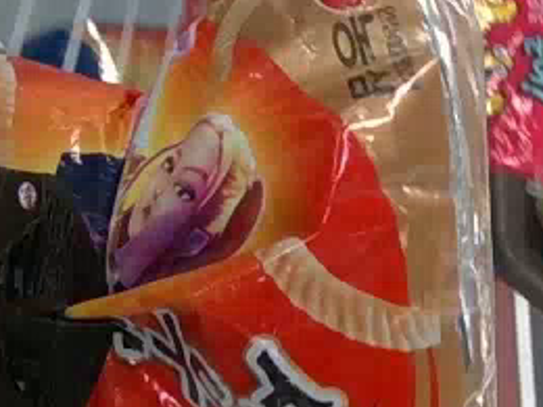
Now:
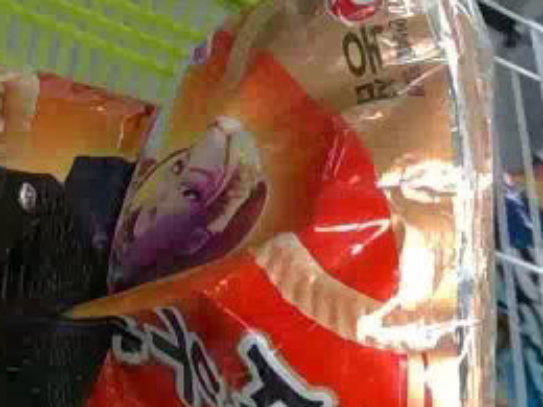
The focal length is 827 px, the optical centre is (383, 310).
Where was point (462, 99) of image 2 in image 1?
moved
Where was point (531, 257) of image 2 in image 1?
hidden
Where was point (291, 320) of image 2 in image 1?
moved
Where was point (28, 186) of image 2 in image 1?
on the gripper
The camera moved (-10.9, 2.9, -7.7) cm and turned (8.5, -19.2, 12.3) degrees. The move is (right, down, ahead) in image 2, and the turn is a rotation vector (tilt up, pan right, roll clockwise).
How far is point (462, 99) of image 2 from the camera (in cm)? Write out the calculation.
Same point in image 1: it moved, so can't triangulate
Depth ≈ 17.3 cm
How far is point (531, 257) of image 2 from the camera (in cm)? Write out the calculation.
Same point in image 1: hidden, so can't triangulate
Depth ≈ 52.5 cm
